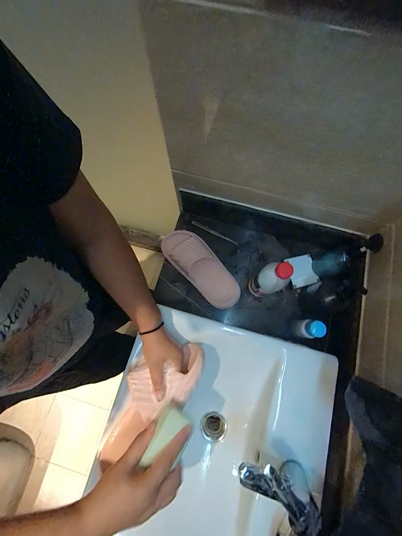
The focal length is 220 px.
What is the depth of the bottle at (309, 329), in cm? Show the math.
Edges: (292, 329), (327, 329)
Real size across the line of sight: about 8.3 cm
Apparent size = 327 - 292 = 35 px
Distance from the camera = focal length * real size / apparent size = 220 * 8.3 / 35 = 52.2 cm
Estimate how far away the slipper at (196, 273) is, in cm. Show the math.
Edges: (168, 234), (235, 303)
Real size across the line of sight: about 26.7 cm
Apparent size = sqrt((235 - 168)^2 + (303 - 234)^2) = 96 px
Distance from the camera = focal length * real size / apparent size = 220 * 26.7 / 96 = 61.2 cm
